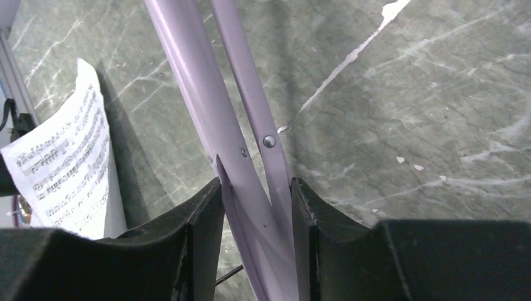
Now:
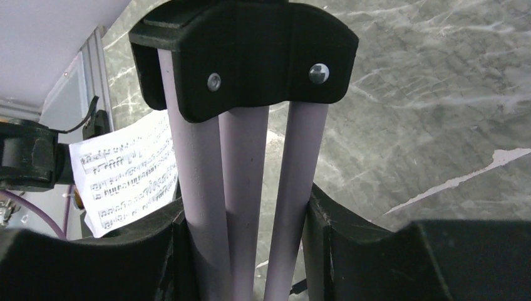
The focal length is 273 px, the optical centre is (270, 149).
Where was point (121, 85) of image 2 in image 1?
[37, 81]
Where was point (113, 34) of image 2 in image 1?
[17, 31]
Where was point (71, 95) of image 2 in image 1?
out of view
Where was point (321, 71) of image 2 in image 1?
moved
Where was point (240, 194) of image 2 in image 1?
moved
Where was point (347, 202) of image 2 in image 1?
[262, 116]
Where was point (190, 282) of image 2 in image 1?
on the gripper
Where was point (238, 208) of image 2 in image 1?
moved
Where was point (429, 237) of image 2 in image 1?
on the gripper
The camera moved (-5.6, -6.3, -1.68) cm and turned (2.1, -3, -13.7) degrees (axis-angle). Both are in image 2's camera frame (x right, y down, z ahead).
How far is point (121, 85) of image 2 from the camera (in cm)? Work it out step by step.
In image 1: (37, 81)
Lens distortion: small
Without the rotation = (37, 81) rotated by (-2.1, 3, 13.7) degrees = (83, 45)
Parallax in y = 45 − 85 = -40 px
Pixels from centre = 45 − 149 = -104 px
Depth = (focal length × move down − pixels from centre × move ahead) / parallax = (273 × (-6.3) − (-104) × (-1.68)) / (-40) = (-1719.9 − 174.72) / (-40) = -1894.62 / (-40) = 47.4 cm
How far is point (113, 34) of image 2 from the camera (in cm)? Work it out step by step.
In image 1: (17, 31)
Lens distortion: small
Without the rotation = (17, 31) rotated by (-2.1, 3, 13.7) degrees = (78, -4)
Parallax in y = -4 − 34 = -38 px
Pixels from centre = -4 − 149 = -153 px
Depth = (focal length × move down − pixels from centre × move ahead) / parallax = (273 × (-6.3) − (-153) × (-1.68)) / (-38) = (-1719.9 − 257.04) / (-38) = -1976.94 / (-38) = 52.0 cm
